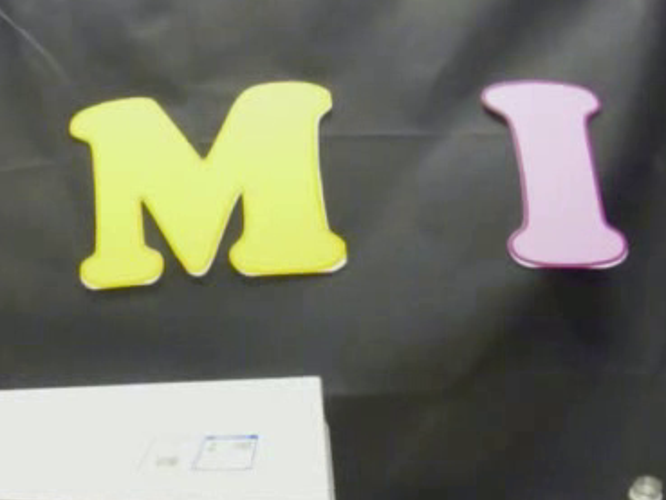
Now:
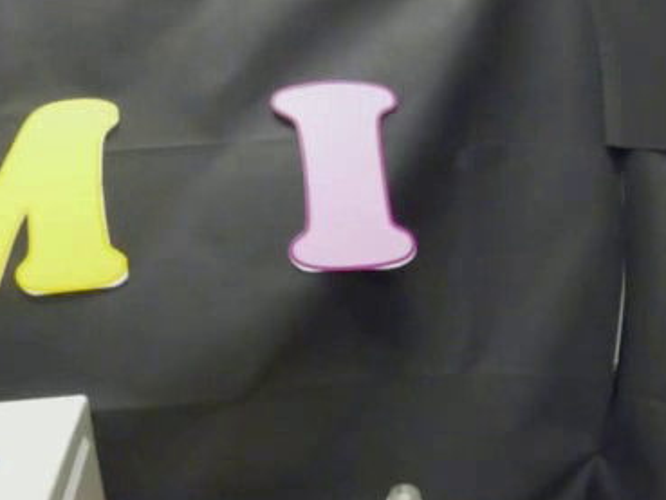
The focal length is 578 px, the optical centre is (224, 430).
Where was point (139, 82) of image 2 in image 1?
[348, 69]
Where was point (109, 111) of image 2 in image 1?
[322, 95]
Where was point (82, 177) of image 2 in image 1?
[299, 160]
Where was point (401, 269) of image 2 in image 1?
[612, 269]
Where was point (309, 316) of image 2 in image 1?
[522, 311]
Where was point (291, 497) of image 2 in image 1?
[490, 492]
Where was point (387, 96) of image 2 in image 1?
[590, 98]
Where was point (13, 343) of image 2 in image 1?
[221, 324]
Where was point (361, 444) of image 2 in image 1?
[561, 442]
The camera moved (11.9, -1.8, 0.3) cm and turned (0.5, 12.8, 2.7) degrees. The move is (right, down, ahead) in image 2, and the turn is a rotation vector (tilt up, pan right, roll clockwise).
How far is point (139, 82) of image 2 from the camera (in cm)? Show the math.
Same point in image 1: (348, 69)
Lens distortion: too large to triangulate
Depth ≈ 66.5 cm
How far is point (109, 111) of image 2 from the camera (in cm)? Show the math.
Same point in image 1: (322, 95)
Lens distortion: too large to triangulate
Depth ≈ 68.2 cm
